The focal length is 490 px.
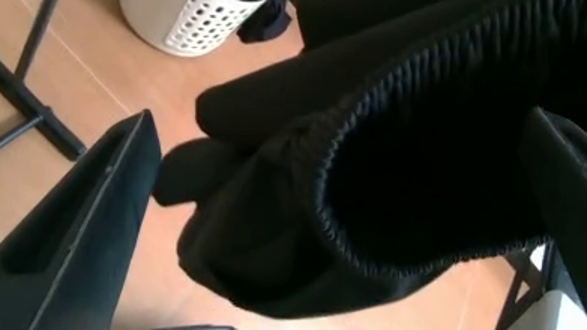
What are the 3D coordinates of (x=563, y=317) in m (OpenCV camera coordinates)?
(0.240, 0.135, 0.430)

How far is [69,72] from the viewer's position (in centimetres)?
113.9

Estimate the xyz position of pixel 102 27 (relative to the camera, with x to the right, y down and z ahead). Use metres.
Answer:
(-0.481, -0.348, 1.232)

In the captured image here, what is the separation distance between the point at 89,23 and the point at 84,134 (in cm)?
30.5

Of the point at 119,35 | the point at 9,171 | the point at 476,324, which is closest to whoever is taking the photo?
the point at 9,171

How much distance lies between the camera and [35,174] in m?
1.017

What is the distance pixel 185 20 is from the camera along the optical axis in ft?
3.773

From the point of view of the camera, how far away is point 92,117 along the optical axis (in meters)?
1.133

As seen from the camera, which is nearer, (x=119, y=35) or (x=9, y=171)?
(x=9, y=171)

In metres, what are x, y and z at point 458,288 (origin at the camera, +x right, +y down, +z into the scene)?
(0.583, 0.436, 1.725)

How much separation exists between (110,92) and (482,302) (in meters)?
1.441

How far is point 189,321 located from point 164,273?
0.418ft

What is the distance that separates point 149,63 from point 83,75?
0.176m

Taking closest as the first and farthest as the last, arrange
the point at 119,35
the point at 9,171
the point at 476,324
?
the point at 9,171 < the point at 119,35 < the point at 476,324

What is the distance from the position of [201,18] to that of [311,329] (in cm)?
84.4

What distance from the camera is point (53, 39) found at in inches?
45.06

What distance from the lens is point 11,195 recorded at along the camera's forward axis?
0.978 metres

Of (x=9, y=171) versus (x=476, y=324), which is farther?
(x=476, y=324)

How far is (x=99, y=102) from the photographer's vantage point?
115.9cm

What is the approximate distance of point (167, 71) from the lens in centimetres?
130.1

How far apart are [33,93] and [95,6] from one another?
30.8cm

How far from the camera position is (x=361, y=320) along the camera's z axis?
1.420 metres
